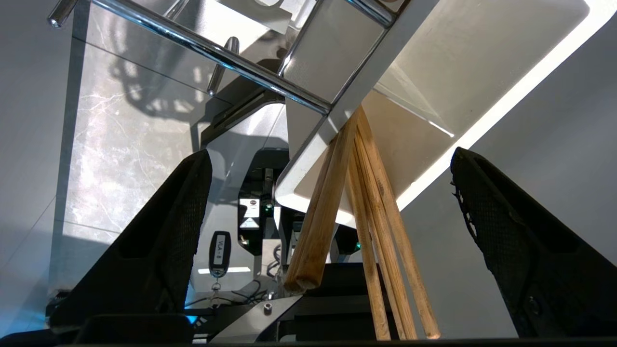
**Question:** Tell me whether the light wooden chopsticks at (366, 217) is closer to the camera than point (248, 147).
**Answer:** yes

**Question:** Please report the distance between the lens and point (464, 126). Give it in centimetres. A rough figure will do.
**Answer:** 16 cm

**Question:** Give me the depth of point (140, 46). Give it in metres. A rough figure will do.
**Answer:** 0.67 m

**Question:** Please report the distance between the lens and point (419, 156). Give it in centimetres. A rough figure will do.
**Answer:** 18 cm

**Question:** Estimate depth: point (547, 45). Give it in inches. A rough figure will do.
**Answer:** 5 in

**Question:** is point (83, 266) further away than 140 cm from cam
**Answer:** no

